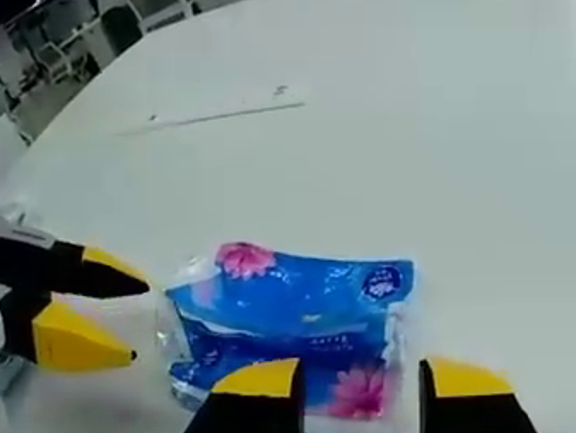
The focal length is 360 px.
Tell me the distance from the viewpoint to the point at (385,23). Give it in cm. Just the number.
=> 44.9
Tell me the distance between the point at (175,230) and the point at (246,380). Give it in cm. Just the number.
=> 21.9
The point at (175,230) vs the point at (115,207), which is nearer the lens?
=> point at (175,230)
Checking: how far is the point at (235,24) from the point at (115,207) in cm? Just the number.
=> 51.5
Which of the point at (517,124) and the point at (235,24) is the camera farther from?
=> point at (235,24)
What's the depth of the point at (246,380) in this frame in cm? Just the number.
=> 9.4
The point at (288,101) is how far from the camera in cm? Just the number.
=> 37.1
